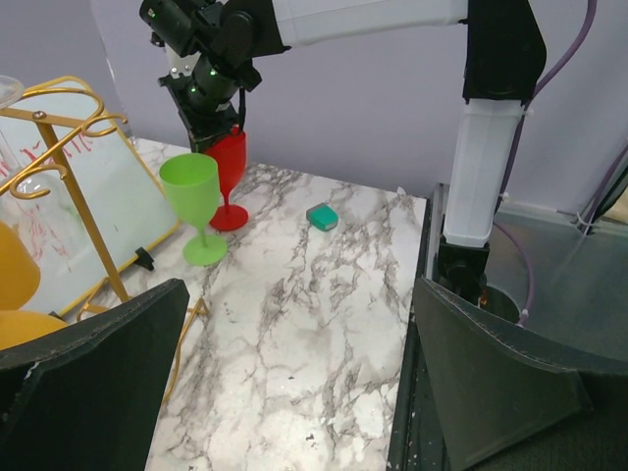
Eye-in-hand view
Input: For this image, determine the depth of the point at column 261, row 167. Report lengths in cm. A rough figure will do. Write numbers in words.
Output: eighty-five centimetres
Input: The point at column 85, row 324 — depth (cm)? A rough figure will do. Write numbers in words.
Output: ten centimetres
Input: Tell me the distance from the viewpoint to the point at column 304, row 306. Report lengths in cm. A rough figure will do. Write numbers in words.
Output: fifty-nine centimetres
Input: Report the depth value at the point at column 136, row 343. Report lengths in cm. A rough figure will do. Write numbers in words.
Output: eleven centimetres
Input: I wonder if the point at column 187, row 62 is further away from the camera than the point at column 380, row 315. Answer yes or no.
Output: no
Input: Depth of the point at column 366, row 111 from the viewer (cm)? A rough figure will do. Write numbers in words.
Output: seventy-seven centimetres
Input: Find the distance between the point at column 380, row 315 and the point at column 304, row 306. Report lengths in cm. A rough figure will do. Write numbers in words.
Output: twelve centimetres
